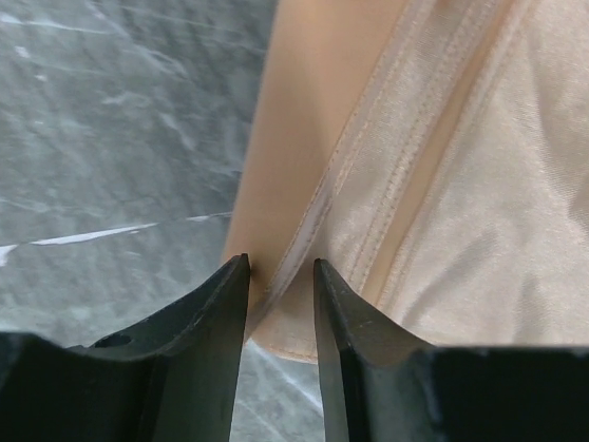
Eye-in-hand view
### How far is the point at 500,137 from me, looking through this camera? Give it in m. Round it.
~0.15 m

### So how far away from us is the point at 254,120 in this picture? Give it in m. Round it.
~0.16 m

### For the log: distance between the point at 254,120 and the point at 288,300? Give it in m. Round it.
~0.07 m

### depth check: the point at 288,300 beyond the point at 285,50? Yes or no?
Yes

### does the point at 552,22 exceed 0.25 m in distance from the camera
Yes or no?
No

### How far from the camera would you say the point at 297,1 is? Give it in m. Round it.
~0.14 m

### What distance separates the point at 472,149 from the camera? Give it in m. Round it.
~0.15 m

